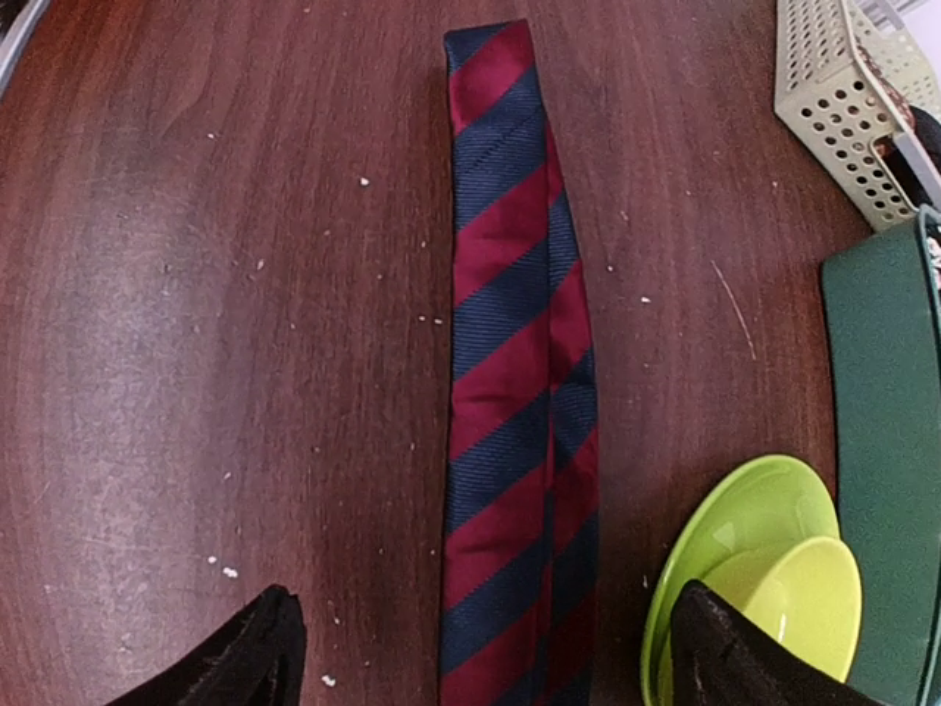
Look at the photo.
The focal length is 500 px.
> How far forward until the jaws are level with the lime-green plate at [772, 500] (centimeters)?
10cm.
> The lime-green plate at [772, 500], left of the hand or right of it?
Right.
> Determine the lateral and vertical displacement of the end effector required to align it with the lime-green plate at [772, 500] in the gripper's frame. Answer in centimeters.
Right 14cm; down 7cm.
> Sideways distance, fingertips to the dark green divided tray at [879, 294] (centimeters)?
Right 22cm.
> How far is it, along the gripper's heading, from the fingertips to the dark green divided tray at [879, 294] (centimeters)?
15cm.
